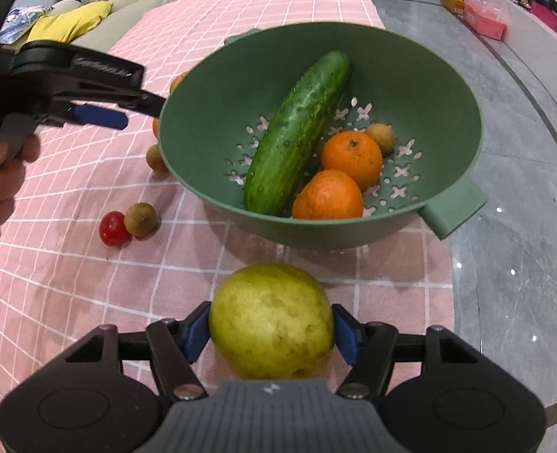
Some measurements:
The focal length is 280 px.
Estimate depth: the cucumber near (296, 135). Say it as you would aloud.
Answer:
One hundred seventy-eight millimetres
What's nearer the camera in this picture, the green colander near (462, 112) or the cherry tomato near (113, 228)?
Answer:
The green colander
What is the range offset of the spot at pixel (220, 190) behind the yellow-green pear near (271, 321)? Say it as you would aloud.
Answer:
Ninety-two millimetres
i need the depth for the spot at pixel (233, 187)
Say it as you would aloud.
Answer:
Two hundred thirteen millimetres
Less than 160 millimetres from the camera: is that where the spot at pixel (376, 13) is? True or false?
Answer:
False
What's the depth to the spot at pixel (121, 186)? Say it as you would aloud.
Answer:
Two hundred fifty-one millimetres
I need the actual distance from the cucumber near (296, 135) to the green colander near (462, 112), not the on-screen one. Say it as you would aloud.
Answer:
One hundred ten millimetres
